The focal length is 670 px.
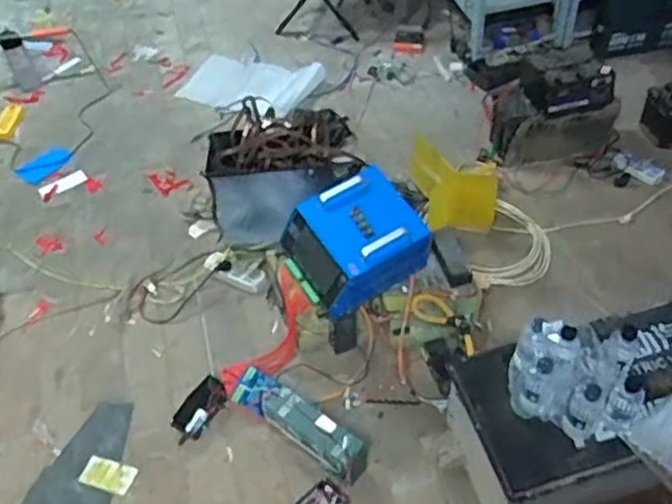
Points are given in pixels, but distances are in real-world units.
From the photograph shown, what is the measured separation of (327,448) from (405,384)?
0.947ft

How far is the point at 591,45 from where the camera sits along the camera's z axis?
2681mm

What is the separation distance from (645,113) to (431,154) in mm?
751

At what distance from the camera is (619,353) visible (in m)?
1.373

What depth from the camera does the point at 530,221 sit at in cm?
208.9

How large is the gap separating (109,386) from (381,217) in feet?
2.765

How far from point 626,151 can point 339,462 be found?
1473 millimetres

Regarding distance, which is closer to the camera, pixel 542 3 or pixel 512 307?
pixel 512 307

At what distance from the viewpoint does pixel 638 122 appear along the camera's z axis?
225.1 cm

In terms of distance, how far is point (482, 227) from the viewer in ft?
6.996

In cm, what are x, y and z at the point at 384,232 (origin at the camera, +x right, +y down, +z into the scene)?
(11.7, -4.6, 162.1)

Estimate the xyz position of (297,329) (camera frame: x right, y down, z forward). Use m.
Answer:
(-0.100, 0.204, 1.764)

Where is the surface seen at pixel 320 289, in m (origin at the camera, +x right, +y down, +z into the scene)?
(-0.036, 0.089, 1.596)

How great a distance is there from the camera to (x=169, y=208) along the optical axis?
2.267 meters

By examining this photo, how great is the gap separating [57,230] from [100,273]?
249 millimetres

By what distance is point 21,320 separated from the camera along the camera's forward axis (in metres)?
2.015

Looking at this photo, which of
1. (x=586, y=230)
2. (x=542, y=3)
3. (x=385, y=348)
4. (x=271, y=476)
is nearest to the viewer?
(x=271, y=476)

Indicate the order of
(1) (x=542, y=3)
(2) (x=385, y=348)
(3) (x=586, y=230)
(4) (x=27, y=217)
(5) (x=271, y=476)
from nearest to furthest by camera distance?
(5) (x=271, y=476) → (2) (x=385, y=348) → (3) (x=586, y=230) → (4) (x=27, y=217) → (1) (x=542, y=3)

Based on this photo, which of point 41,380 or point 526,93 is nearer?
point 41,380

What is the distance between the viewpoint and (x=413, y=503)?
150.3 cm

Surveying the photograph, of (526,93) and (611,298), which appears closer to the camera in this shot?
(611,298)

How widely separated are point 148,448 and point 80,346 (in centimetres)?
39.0

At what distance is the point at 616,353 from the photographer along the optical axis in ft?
4.516
